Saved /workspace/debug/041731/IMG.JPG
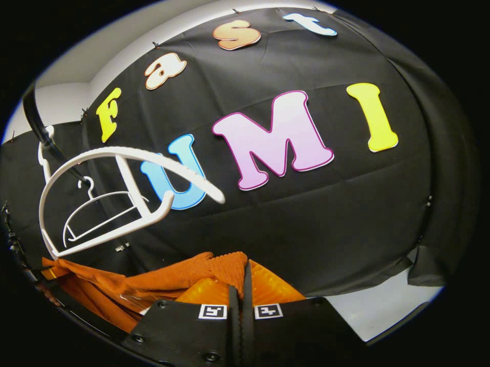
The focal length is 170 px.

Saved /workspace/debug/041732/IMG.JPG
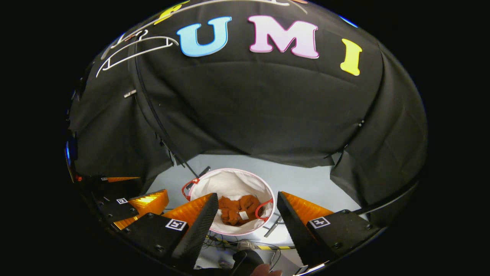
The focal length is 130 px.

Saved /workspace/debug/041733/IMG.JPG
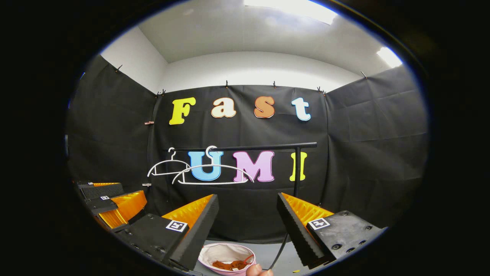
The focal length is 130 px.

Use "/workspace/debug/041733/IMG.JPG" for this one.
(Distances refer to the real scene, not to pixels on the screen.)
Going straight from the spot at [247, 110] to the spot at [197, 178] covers 837 mm.
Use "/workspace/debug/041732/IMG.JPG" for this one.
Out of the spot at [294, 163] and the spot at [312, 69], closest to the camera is the spot at [312, 69].
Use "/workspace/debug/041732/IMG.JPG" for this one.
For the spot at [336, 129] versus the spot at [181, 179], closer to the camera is the spot at [336, 129].
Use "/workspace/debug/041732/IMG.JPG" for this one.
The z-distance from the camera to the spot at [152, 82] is 581 mm.
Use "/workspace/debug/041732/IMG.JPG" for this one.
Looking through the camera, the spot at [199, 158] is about 1294 mm away.
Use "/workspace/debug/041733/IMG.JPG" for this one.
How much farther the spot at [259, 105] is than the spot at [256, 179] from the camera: 167 mm.
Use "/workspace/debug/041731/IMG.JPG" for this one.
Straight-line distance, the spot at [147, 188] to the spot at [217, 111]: 495 mm.
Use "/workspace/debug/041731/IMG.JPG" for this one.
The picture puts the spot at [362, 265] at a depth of 554 mm.
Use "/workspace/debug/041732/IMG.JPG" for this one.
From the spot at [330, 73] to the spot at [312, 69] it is 109 mm.
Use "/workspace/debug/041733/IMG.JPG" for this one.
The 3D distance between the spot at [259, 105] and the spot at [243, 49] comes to 1688 mm.
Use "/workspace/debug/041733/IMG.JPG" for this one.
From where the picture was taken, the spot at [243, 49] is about 1703 mm away.
